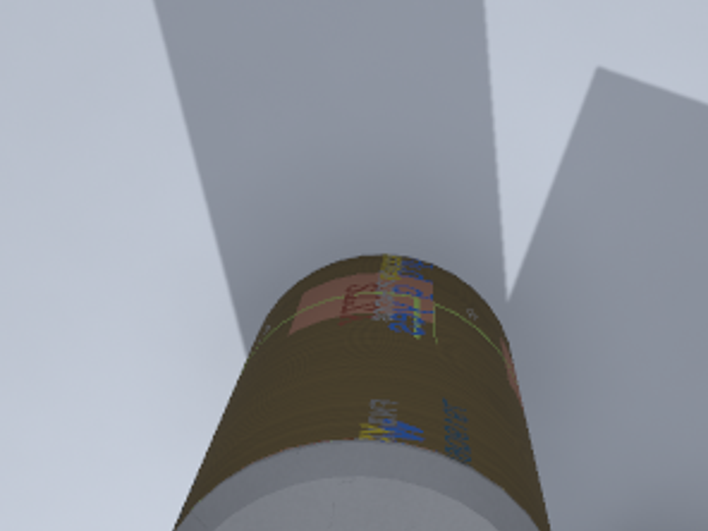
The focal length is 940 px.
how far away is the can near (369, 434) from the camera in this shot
About 16.2 cm
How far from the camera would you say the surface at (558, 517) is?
About 28.3 cm
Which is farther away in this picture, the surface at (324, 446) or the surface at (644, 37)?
The surface at (644, 37)
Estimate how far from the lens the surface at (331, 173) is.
About 25.4 cm
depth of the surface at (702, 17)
About 23.4 cm
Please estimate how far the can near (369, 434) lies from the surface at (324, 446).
About 0.8 cm
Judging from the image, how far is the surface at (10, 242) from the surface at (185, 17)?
About 7.9 cm
